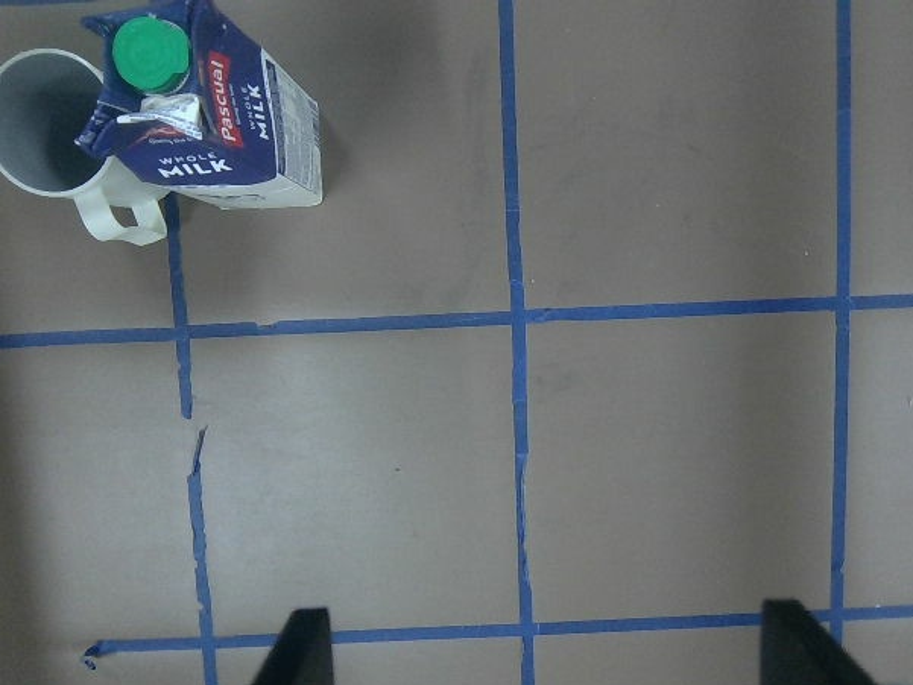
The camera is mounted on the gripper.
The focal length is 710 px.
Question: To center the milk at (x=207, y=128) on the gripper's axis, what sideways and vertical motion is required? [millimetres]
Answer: 140 millimetres left, 146 millimetres up

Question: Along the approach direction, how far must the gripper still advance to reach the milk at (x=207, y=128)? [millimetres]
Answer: 176 millimetres

